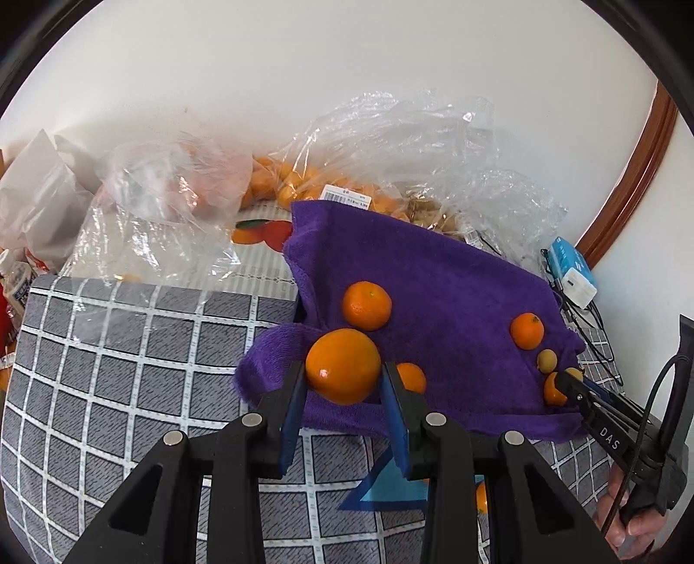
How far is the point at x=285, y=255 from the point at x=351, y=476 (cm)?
About 16.6 centimetres.
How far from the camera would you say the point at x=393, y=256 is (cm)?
About 27.8 centimetres.
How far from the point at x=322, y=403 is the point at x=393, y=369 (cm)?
About 5.4 centimetres.
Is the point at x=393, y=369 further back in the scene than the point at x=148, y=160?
No.
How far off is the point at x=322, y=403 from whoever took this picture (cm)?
About 14.0 centimetres.
